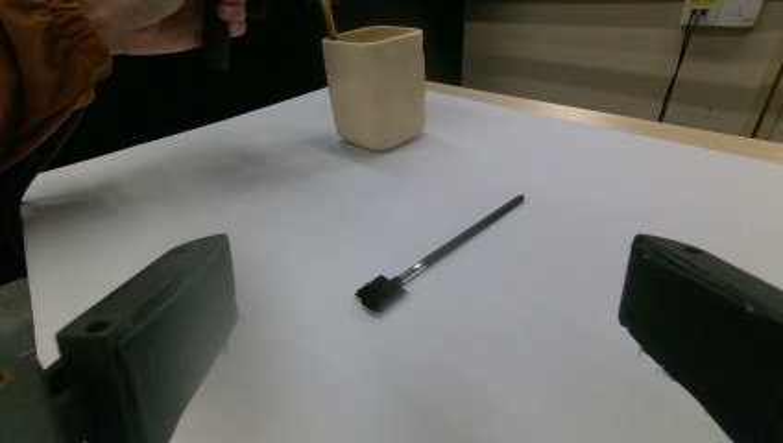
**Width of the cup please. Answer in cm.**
9.8cm

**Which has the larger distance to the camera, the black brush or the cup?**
The cup

